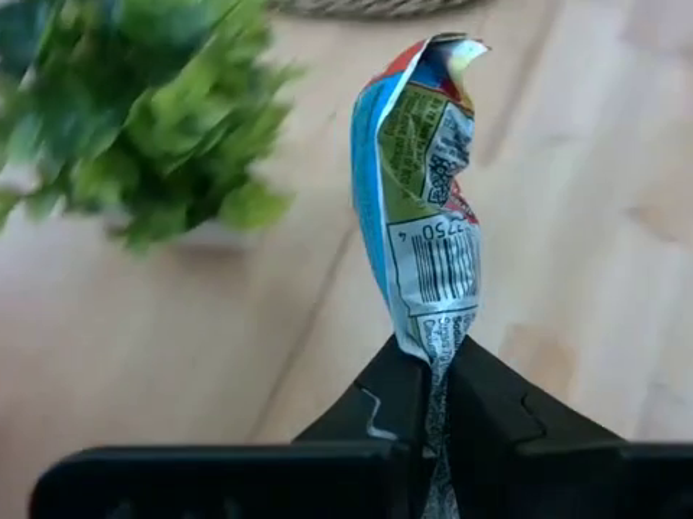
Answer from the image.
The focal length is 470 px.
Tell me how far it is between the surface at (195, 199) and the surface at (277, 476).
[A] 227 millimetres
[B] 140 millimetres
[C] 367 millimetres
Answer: [B]
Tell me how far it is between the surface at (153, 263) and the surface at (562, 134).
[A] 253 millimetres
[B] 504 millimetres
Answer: [A]
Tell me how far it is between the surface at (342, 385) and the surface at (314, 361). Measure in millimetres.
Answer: 19 millimetres
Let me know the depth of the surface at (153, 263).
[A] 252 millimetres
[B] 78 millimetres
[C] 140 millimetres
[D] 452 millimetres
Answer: [A]
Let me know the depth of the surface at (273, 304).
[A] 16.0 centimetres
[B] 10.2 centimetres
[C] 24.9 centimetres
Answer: [C]
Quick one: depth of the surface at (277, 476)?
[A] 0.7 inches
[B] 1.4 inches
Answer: [B]
